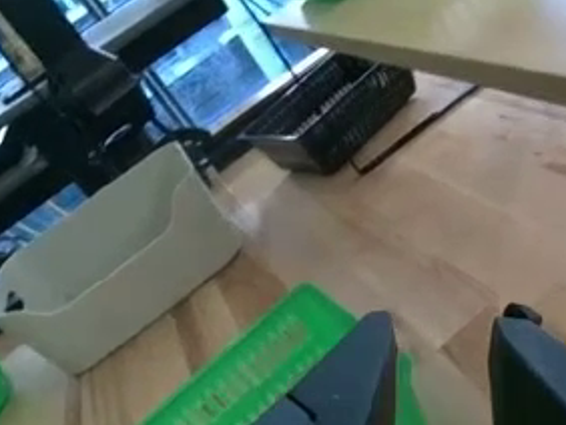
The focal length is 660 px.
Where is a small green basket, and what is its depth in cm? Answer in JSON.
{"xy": [288, 341], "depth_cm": 35.4}
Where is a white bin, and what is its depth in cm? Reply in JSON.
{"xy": [145, 253], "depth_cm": 51.9}
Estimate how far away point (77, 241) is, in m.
0.624
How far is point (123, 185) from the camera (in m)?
0.626
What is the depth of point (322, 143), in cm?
58.2
